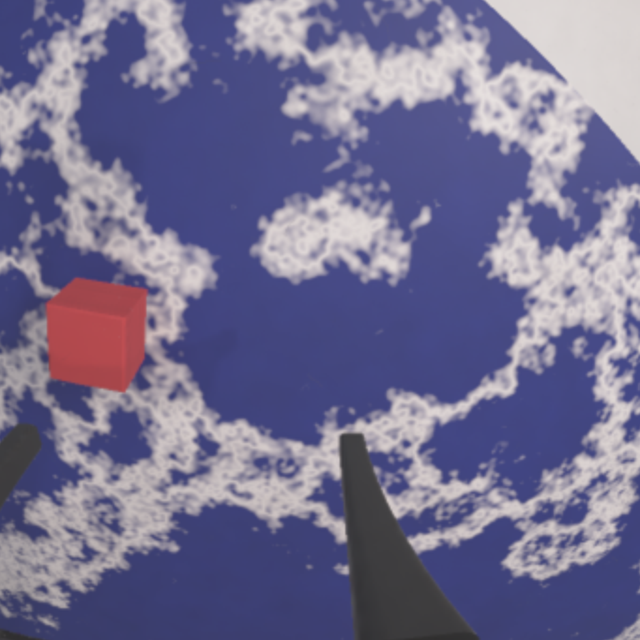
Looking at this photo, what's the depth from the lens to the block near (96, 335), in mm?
236
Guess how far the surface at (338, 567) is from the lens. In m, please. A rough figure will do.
0.36
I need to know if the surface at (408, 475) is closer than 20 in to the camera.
Yes.
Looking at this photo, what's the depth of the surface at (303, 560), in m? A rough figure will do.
0.36
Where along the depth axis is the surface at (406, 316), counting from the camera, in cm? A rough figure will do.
28
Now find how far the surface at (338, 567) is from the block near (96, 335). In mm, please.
246
